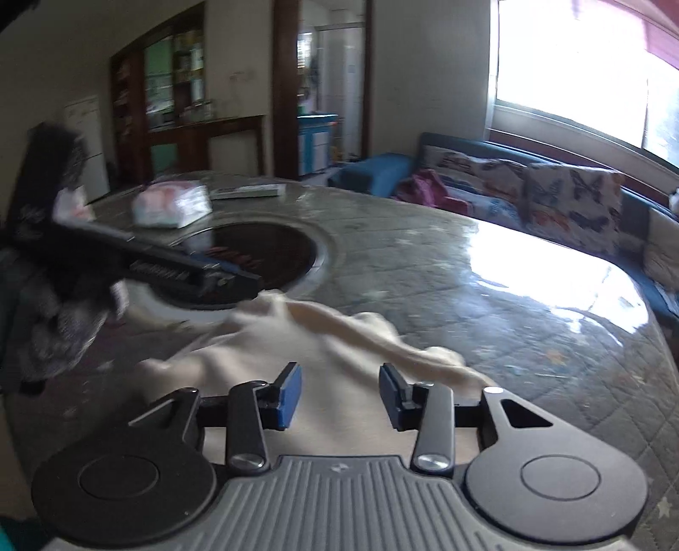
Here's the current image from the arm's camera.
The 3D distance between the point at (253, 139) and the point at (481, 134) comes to 1.775 metres.
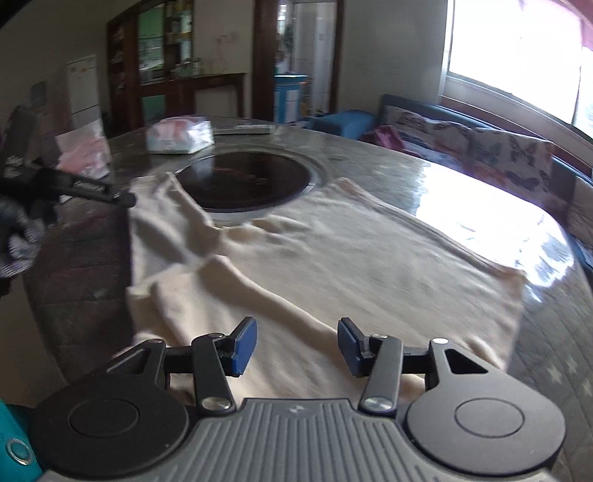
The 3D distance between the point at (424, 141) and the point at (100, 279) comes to 1.812 metres.
